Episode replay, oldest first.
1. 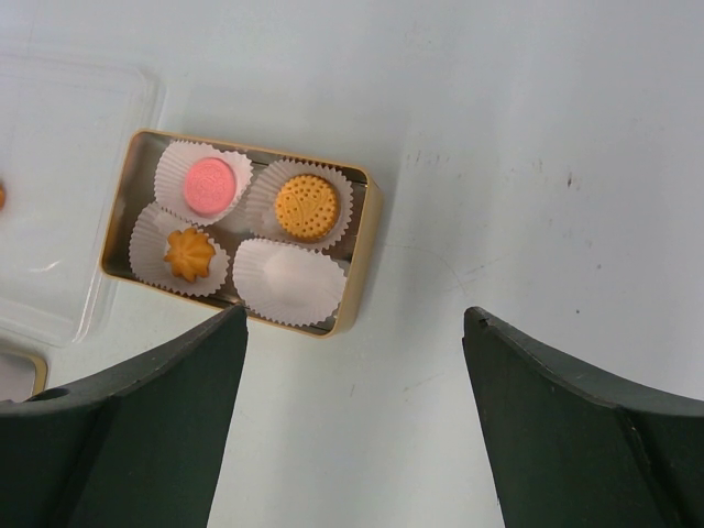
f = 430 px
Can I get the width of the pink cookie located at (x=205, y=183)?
Close to 46 mm.
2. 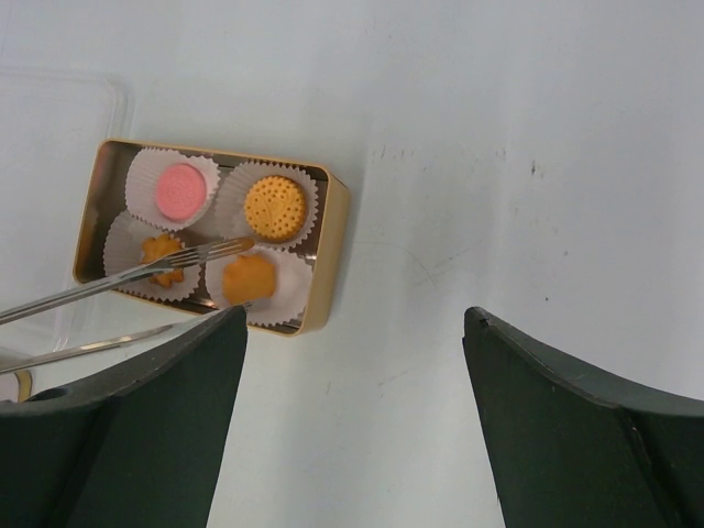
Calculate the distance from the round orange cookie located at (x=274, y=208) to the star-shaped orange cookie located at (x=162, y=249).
Somewhere around 102 mm.
